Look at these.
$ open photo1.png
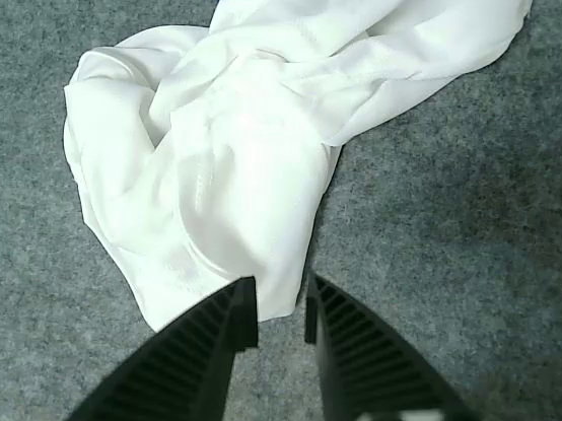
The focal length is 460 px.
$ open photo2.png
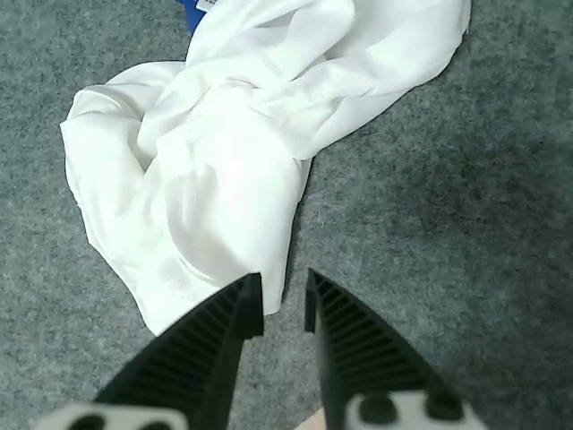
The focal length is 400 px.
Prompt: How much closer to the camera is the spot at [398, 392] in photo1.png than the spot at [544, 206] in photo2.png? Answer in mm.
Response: 130 millimetres.

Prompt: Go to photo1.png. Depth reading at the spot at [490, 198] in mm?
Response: Approx. 229 millimetres.

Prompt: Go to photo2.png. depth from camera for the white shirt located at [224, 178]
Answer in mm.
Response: Approx. 209 millimetres.

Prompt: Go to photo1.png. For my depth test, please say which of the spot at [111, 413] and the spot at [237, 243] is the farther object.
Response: The spot at [237, 243].

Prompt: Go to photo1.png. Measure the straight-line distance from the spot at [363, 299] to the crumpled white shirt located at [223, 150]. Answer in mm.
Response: Approx. 103 millimetres.

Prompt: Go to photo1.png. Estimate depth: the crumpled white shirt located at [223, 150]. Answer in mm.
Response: Approx. 216 millimetres.

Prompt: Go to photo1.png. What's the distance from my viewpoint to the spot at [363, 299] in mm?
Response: Approx. 235 millimetres.

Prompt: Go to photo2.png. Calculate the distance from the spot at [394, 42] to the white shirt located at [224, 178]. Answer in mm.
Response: Approx. 109 millimetres.

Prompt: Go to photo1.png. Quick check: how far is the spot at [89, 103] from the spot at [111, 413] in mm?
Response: Approx. 175 millimetres.

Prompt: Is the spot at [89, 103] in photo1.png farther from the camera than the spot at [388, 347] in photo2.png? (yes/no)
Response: Yes.

